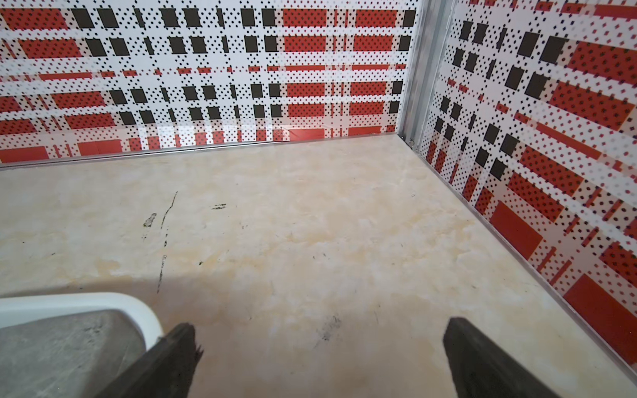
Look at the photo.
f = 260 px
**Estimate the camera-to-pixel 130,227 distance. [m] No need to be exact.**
0.30

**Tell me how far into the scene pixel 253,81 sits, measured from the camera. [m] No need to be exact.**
0.43

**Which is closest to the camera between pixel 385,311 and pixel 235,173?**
pixel 385,311

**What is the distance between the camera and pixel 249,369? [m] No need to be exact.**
0.19

